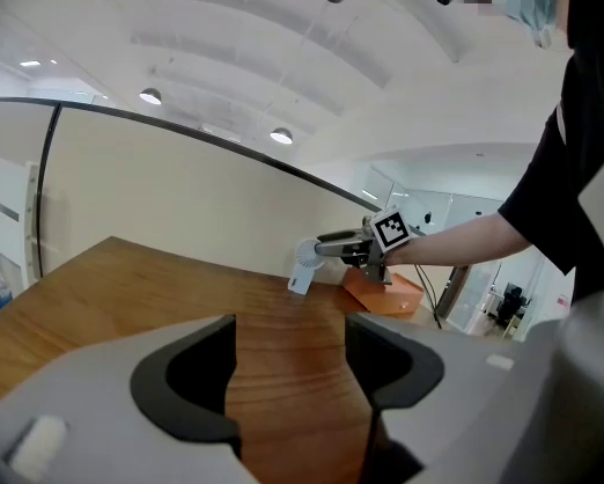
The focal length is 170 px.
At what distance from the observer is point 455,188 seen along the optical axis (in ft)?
9.584

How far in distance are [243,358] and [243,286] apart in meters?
0.173

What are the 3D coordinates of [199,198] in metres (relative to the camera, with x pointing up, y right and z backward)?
(0.091, -0.218, -0.333)

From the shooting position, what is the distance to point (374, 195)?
155.73 inches

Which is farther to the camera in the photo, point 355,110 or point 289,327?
point 355,110

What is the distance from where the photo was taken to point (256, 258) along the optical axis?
0.420 metres

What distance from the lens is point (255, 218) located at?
0.390 m

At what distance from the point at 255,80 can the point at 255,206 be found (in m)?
4.607

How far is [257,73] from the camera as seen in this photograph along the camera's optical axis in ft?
9.244

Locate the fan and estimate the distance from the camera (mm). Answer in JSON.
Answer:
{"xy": [303, 265], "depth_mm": 390}

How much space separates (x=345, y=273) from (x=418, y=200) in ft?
14.707

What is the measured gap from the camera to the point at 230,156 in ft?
1.086

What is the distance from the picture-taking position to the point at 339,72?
8.023 feet

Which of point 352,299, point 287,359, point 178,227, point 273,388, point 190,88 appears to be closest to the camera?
point 273,388

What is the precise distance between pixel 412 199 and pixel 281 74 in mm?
4283

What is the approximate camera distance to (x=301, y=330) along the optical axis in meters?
0.277

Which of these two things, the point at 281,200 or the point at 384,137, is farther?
the point at 384,137

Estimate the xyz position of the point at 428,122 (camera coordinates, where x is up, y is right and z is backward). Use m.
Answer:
(1.675, 1.808, -1.837)
